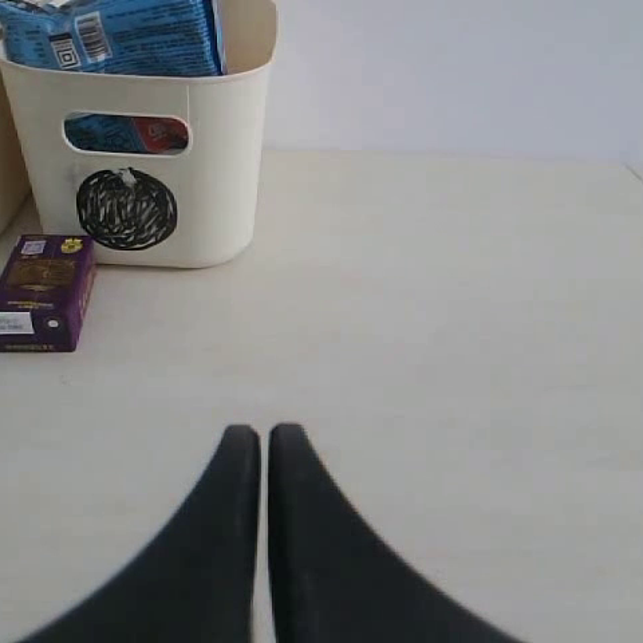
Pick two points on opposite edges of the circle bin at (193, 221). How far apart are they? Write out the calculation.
Real size ~ 15.6 cm
Edges: (28, 169), (262, 124)
Size in pixels = sqrt((262 - 28)**2 + (169 - 124)**2) = 238 px
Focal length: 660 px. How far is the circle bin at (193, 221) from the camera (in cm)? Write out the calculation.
Depth = focal length * real size / size in pixels = 660 * 15.6 / 238 = 43.3 cm
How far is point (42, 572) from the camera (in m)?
0.283
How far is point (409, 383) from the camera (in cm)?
38.6
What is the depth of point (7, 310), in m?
0.383
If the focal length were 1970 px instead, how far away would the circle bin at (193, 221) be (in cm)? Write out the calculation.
Depth = focal length * real size / size in pixels = 1970 * 15.6 / 238 = 129.1 cm
